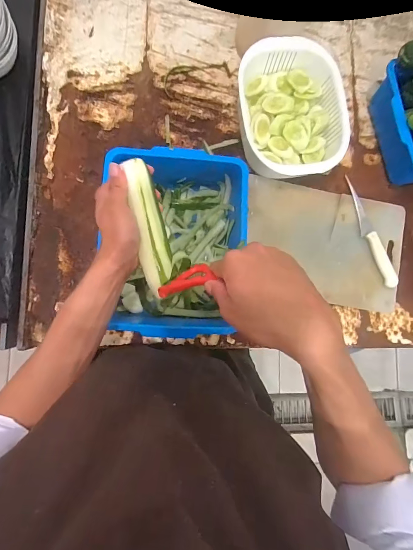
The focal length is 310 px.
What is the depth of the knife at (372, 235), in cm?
63.7
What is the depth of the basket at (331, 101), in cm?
60.8
